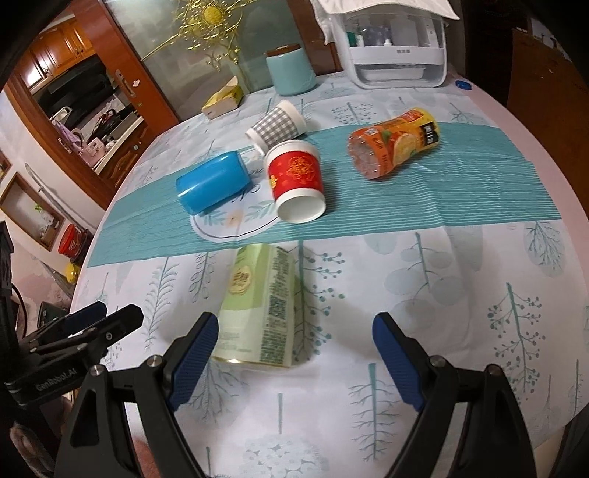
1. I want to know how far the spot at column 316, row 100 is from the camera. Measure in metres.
around 0.424 m
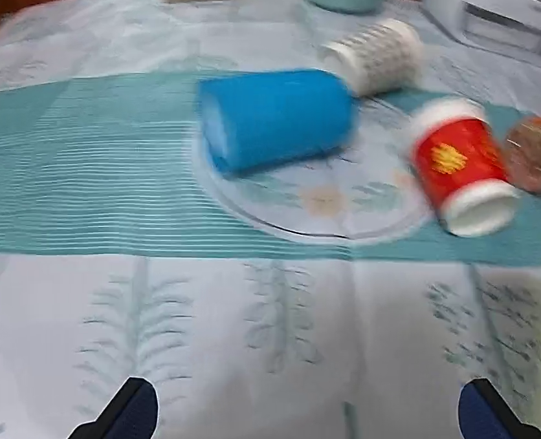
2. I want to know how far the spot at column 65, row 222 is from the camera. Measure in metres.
around 0.246 m
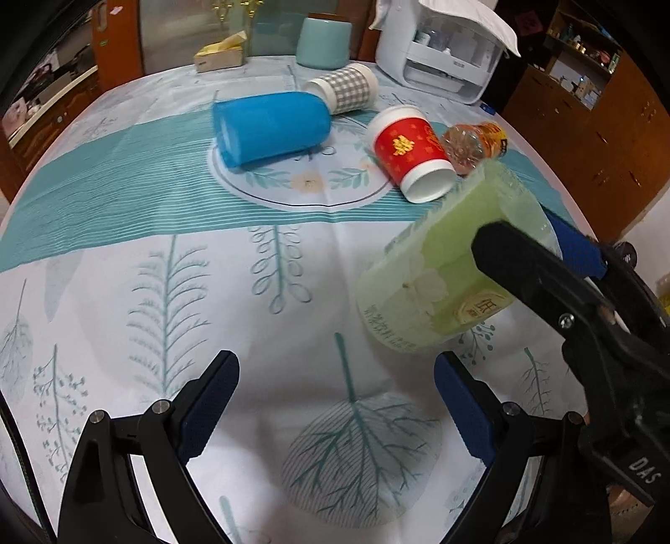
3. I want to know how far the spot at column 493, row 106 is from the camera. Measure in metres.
around 1.452 m
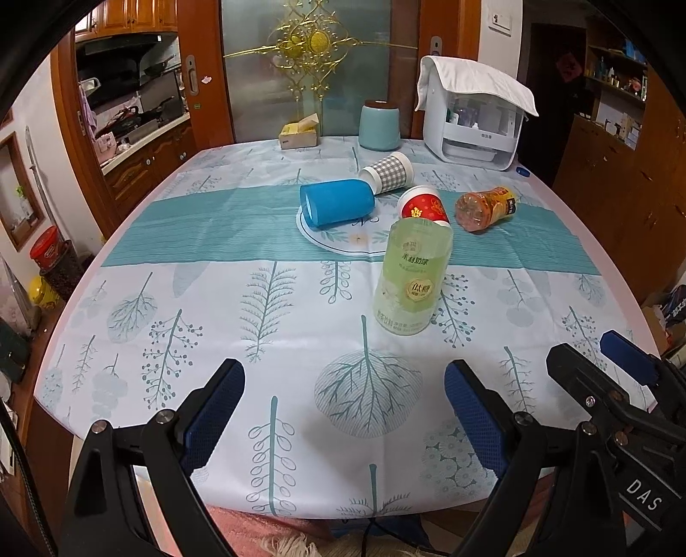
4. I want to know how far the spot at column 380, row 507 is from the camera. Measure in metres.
around 0.158 m
